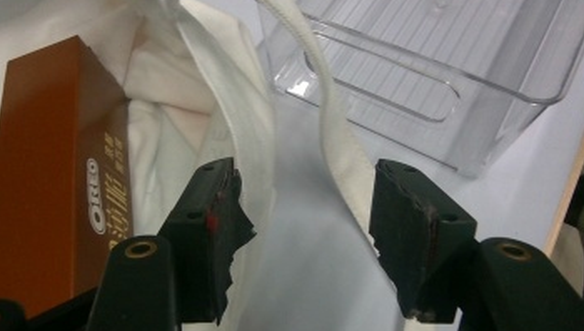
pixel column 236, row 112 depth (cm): 14
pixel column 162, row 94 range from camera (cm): 25
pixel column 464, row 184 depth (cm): 22
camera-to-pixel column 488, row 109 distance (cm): 17
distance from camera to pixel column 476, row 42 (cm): 27
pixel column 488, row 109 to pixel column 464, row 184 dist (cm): 6
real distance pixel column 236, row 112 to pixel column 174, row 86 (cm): 12
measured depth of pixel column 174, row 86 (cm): 24
